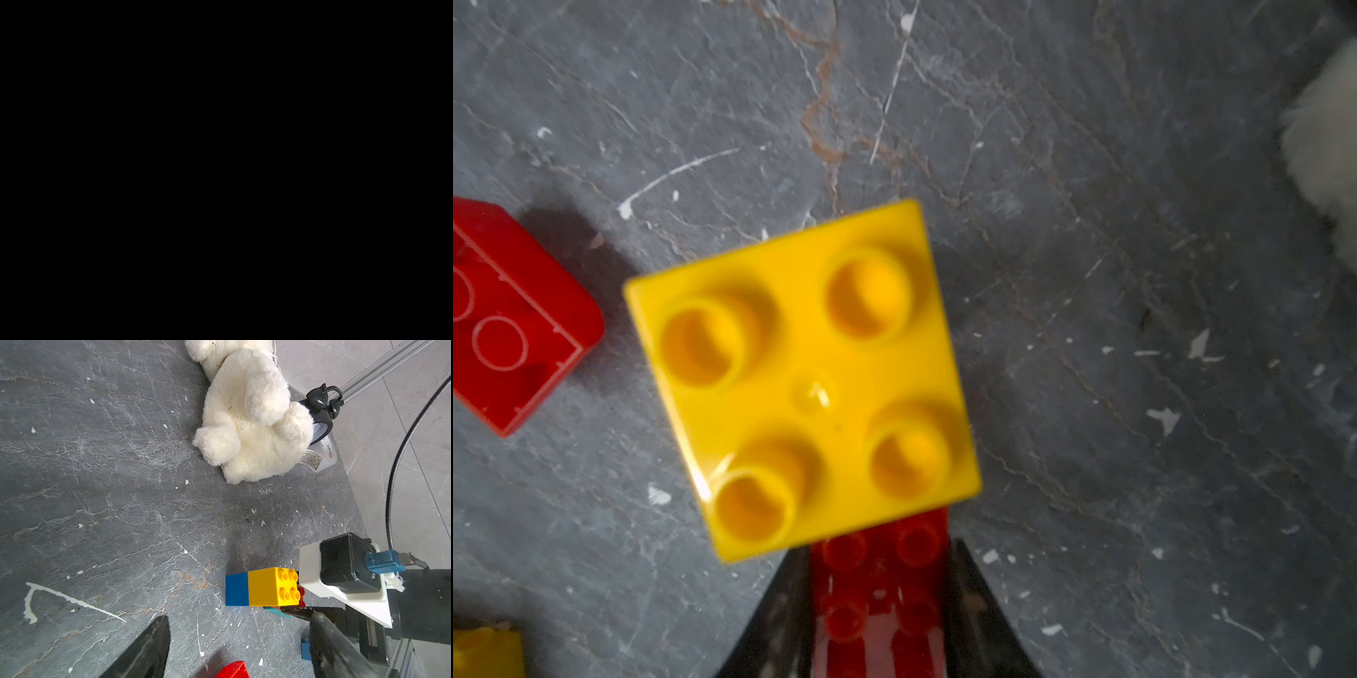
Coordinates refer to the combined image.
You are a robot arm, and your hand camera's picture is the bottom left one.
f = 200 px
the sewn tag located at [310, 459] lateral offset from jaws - Right 10 cm
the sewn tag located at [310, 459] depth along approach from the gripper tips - 23 cm
